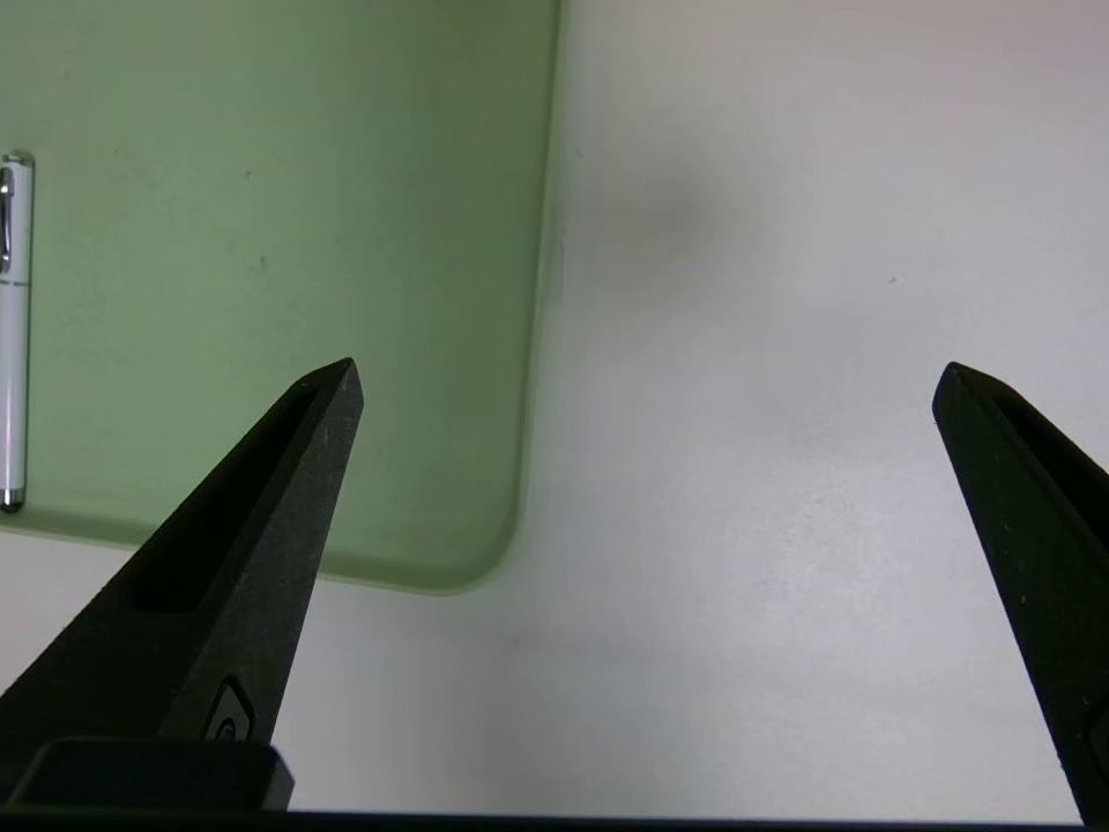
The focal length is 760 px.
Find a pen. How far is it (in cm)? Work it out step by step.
Pixel: (13, 334)
Endpoints: (8, 512), (16, 153)
Span in pixels = √((16 − 8)² + (512 − 153)²) = 359 px
Actual span ≈ 14.0 cm
Distance from the camera = focal length × actual span / span in pixels = 760 × 14.0 / 359 = 29.6 cm
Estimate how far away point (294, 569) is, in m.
0.100
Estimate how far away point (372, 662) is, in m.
0.295
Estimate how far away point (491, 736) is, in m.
0.293
